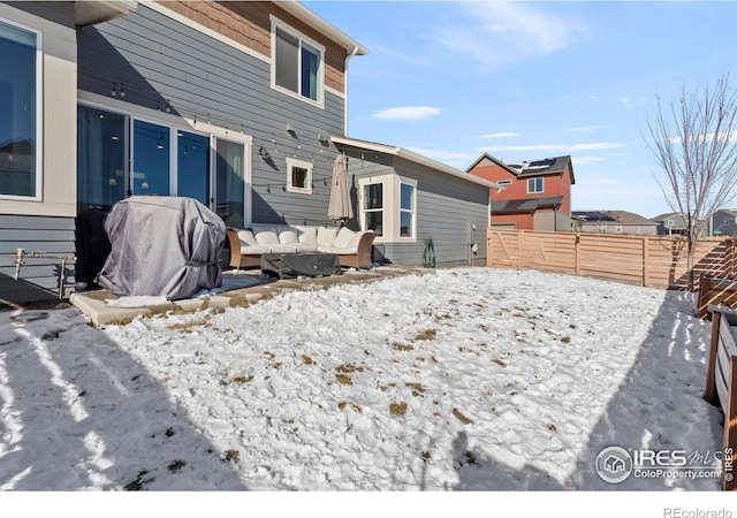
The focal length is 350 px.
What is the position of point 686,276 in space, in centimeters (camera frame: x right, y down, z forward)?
(768, 43, 833)

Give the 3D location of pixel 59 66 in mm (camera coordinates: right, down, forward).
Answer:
(-3401, -2122, 3797)

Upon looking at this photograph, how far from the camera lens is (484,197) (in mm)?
13117

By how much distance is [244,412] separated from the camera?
6.77 ft

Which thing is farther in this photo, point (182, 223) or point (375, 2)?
point (375, 2)

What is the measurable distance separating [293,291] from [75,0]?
4228 millimetres

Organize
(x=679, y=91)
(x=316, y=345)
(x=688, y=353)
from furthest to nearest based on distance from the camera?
(x=679, y=91)
(x=688, y=353)
(x=316, y=345)

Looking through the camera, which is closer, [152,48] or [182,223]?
[182,223]

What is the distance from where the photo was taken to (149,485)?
4.94 ft

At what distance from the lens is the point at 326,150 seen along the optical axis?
353 inches

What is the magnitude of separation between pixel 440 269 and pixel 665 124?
599 centimetres

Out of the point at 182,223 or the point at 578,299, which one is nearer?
the point at 182,223

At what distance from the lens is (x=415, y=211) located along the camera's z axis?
934 centimetres

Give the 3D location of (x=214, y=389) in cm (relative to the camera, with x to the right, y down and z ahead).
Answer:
(-101, 86, 226)

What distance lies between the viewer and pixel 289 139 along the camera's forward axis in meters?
8.09

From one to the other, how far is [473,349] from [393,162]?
235 inches

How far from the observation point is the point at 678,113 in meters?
7.56

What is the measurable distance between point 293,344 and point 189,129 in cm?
526

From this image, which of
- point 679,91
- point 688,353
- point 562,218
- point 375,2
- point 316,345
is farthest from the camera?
point 562,218

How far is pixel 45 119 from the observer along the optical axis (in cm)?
373

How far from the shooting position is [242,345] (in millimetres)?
2936

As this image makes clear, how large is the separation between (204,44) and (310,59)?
9.20 feet

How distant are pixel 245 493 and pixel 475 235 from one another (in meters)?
12.0
